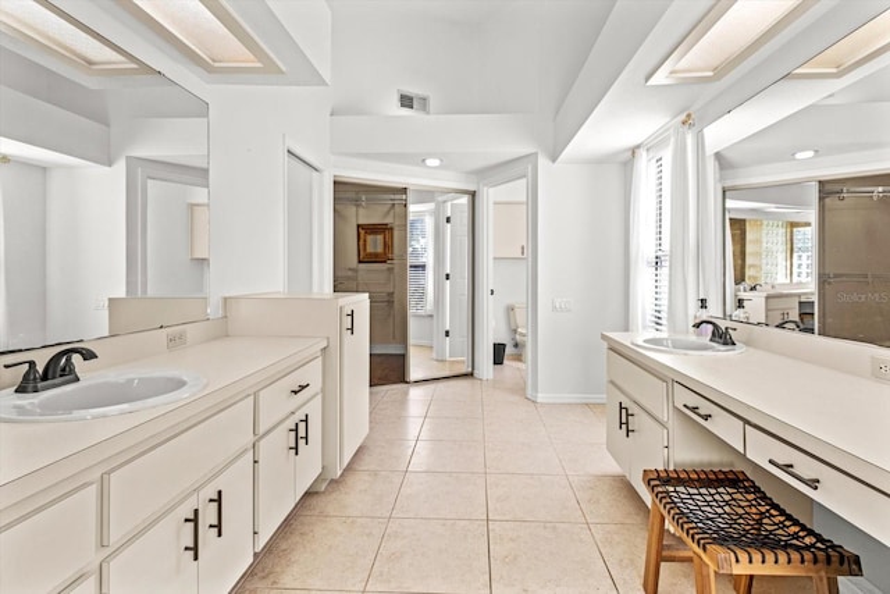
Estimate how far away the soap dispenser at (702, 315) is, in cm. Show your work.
Edge pixels: (699, 297), (705, 338)
Actual span: about 25.0 cm
Apparent span = sqrt((705 - 699)^2 + (338 - 297)^2) = 41 px
Focal length: about 470 px
Distance from the camera = focal length * actual span / apparent span = 470 * 25.0 / 41 = 286.6 cm
